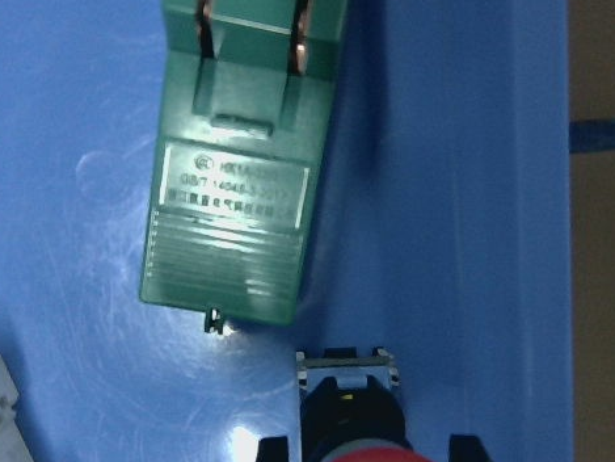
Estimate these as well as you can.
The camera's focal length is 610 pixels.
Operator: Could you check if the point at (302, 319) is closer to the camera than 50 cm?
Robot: Yes
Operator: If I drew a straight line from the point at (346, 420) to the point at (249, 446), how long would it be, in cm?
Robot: About 6.8 cm
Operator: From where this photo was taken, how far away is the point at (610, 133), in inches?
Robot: About 7.5 in
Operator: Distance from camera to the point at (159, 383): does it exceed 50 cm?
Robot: No
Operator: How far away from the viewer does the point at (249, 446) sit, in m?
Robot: About 0.203 m
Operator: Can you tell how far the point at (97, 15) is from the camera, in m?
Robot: About 0.181 m
